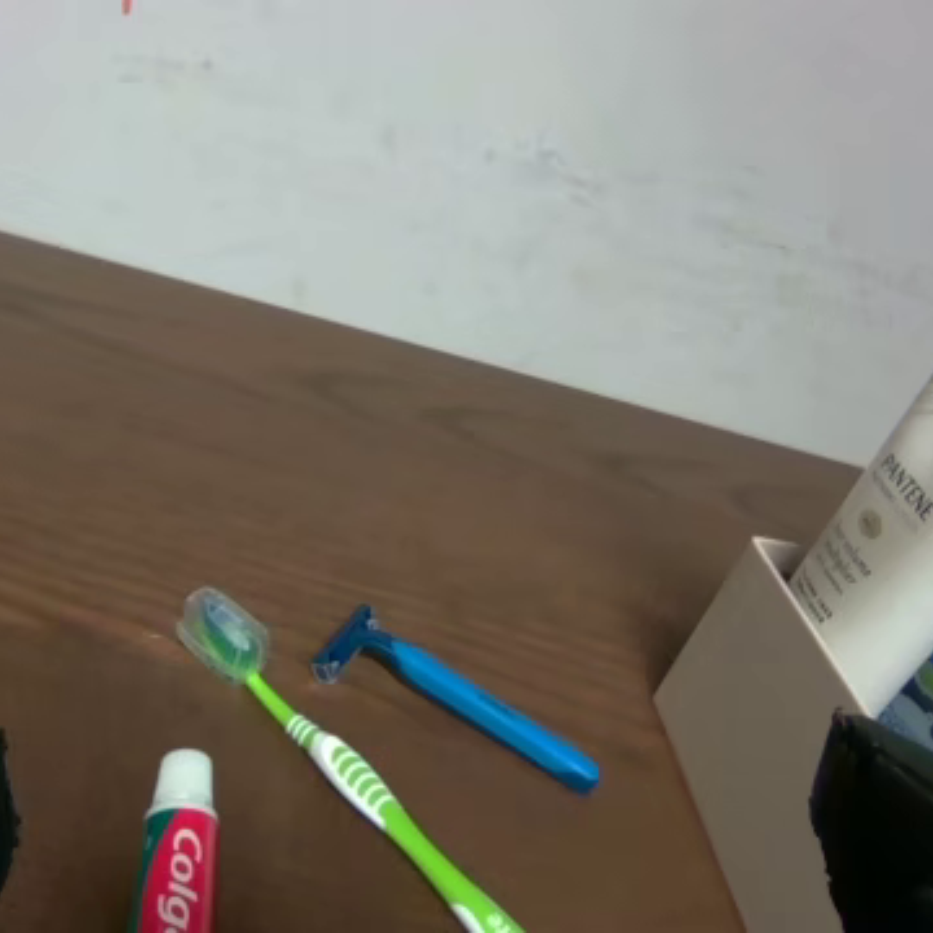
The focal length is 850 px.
(1) Which side, left or right, should the arm veer to avoid clipping the red toothpaste tube?
Solution: right
(2) If the robot turns its camera a little to the left, does the red toothpaste tube move toward the middle of the view?
Solution: yes
